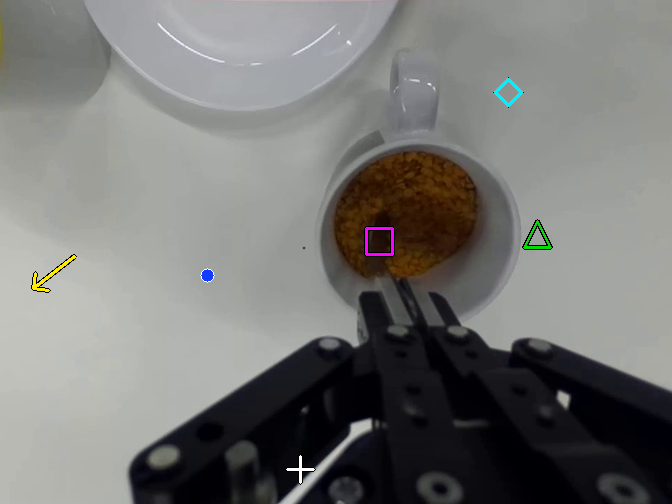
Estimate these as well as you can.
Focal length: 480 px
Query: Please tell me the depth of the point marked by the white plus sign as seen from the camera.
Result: 109 millimeters
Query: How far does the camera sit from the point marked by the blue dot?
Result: 331 millimeters
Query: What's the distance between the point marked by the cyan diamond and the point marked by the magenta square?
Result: 124 millimeters
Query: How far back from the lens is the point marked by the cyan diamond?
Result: 286 millimeters
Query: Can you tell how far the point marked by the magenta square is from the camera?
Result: 245 millimeters
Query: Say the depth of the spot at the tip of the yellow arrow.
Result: 339 millimeters
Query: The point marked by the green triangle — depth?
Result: 312 millimeters
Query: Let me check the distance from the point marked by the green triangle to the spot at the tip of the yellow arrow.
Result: 353 millimeters
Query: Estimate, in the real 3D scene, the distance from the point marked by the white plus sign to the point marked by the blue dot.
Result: 239 millimeters
